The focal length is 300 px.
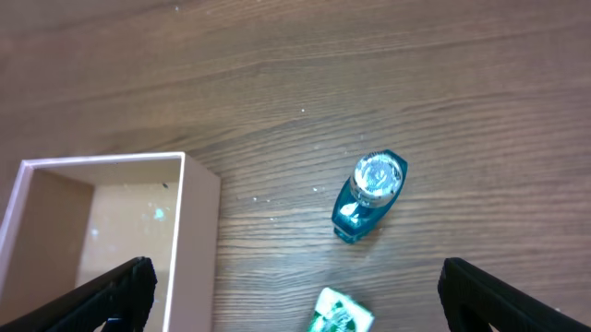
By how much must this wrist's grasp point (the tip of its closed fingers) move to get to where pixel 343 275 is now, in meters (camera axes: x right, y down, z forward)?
(0.057, 0.089, 0.239)

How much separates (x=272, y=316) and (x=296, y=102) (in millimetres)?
268

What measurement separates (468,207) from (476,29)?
250mm

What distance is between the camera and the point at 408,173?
358mm

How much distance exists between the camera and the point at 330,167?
1.232ft

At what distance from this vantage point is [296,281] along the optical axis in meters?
0.339

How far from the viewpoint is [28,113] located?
1.561 ft

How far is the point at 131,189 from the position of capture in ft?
1.330

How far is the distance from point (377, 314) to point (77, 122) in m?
0.498

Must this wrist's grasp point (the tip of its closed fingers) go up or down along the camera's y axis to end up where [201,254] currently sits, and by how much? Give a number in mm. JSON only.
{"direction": "down", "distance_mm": 61}

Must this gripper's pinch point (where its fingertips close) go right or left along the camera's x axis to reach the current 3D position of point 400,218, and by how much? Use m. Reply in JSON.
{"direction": "right", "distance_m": 0.124}

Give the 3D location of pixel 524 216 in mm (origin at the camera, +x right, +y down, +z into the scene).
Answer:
(254, 56, 325)

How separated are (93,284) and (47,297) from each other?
0.369m

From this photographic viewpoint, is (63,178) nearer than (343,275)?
No

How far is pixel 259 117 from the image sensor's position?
0.412 metres

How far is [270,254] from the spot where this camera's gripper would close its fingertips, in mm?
269

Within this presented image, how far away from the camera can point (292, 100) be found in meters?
0.413

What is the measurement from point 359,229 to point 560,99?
0.328 meters

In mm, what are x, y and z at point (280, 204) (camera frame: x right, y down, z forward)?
(-15, 49, 370)

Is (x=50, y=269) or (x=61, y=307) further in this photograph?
(x=50, y=269)

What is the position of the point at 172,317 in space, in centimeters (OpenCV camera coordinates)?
(-10.2, 12.9, 25.1)

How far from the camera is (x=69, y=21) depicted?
52.8 centimetres

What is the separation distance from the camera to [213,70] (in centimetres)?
44.9

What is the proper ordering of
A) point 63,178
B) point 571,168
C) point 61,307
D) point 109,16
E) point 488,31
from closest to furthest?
1. point 61,307
2. point 571,168
3. point 63,178
4. point 488,31
5. point 109,16

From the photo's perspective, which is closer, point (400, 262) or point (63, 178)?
point (400, 262)

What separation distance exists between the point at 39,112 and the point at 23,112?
0.029 m

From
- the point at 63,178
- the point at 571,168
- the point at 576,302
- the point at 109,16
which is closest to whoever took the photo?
the point at 576,302
